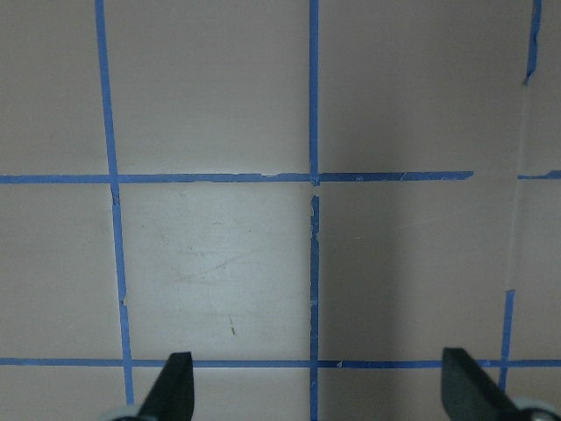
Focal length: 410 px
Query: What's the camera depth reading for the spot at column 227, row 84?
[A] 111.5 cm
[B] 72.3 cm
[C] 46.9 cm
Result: [C] 46.9 cm
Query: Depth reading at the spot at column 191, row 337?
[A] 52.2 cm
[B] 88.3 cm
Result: [A] 52.2 cm
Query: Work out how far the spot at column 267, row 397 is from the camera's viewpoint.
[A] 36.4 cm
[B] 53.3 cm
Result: [B] 53.3 cm
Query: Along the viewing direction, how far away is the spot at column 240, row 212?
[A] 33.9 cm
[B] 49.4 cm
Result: [B] 49.4 cm
